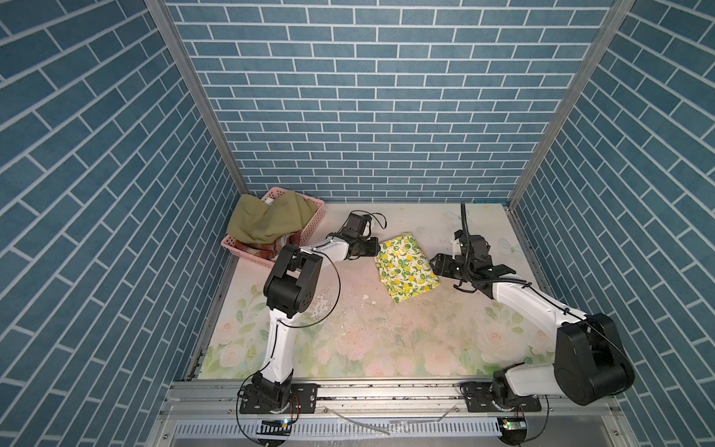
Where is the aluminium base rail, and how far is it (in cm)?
(397, 413), 73.5 cm
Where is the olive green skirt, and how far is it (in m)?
(251, 219), 1.088 m
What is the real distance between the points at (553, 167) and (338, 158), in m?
0.81
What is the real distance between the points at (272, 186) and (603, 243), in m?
1.19
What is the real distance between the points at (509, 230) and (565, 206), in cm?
25.5
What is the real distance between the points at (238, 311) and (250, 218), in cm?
36.2
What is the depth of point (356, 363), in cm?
81.4
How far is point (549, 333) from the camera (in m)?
0.49
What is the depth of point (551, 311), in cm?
49.5
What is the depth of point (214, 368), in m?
0.80
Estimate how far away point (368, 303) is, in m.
0.93
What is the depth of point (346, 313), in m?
0.92
